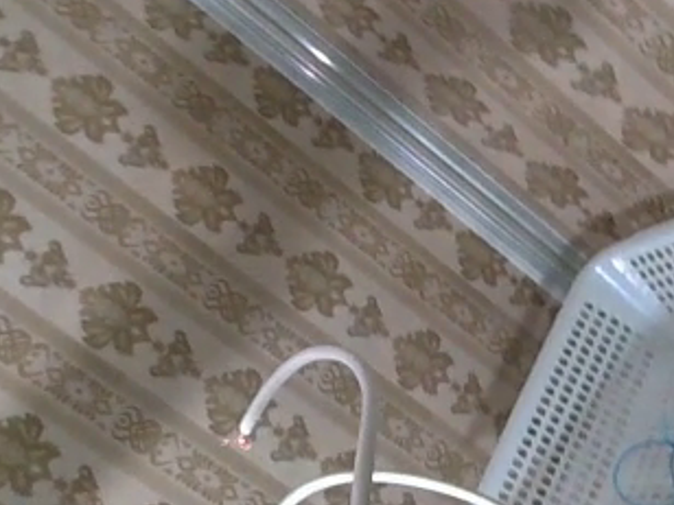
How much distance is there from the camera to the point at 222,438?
0.765 m

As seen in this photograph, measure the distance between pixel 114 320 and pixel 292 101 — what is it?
0.283 meters

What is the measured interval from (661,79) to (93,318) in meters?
0.515

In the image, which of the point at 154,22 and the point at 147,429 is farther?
the point at 154,22

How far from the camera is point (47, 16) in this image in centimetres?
78.5

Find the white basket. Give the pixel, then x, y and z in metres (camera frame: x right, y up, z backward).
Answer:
(670,331), at (0.307, -0.073, -0.779)

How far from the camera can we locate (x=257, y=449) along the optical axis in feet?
2.544

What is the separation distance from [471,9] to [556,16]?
7.7 centimetres

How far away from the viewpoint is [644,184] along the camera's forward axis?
78.8cm

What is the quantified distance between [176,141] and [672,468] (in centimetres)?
52.2

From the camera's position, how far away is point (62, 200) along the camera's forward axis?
2.481 ft

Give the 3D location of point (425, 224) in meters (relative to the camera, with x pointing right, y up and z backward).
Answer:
(0.093, 0.029, -0.897)

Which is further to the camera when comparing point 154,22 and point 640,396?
point 154,22

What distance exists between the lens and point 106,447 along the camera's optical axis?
2.379 feet

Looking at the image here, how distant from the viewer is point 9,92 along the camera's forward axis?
757 millimetres

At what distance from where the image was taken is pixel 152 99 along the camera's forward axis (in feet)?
2.652

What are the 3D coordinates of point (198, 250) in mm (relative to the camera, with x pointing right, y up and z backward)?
(-129, 2, -795)

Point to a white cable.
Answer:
(364, 462)

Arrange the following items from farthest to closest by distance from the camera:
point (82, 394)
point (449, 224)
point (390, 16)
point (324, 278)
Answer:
point (449, 224) > point (324, 278) > point (390, 16) > point (82, 394)
